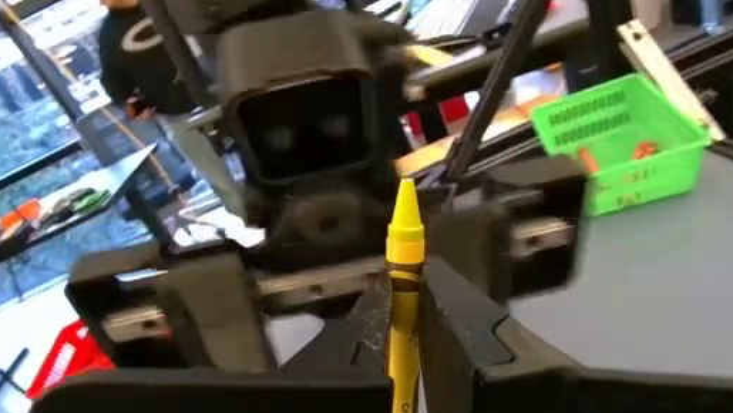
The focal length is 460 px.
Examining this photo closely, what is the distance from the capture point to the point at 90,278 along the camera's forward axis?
0.145 meters

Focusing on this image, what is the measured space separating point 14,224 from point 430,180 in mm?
1971

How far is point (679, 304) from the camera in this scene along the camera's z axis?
32.7 centimetres

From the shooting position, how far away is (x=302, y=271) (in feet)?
0.553

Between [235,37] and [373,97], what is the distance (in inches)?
2.01

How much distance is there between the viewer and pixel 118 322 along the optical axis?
0.154 metres

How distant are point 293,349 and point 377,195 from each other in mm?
310

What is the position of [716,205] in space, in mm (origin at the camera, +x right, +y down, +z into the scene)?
(287, -1, 390)

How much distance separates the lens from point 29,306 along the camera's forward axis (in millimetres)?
3146

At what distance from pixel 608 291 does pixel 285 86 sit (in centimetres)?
31.9

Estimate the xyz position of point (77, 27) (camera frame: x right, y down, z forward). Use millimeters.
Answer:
(-1785, -1103, 2722)

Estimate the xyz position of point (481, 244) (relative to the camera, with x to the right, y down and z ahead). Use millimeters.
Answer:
(36, 12, 148)

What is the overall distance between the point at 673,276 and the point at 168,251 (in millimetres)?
353

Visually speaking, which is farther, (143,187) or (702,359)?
(143,187)

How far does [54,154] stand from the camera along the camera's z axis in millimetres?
2926

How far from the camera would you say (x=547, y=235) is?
0.168 metres

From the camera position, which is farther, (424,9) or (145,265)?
(424,9)

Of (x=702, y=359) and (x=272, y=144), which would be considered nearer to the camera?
(x=272, y=144)

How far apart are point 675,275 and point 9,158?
11.989 ft

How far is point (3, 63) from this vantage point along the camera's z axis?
8.870 feet

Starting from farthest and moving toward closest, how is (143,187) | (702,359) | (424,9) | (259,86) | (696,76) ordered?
1. (143,187)
2. (424,9)
3. (696,76)
4. (702,359)
5. (259,86)

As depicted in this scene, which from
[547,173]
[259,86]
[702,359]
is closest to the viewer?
[259,86]

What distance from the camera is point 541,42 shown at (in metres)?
0.725
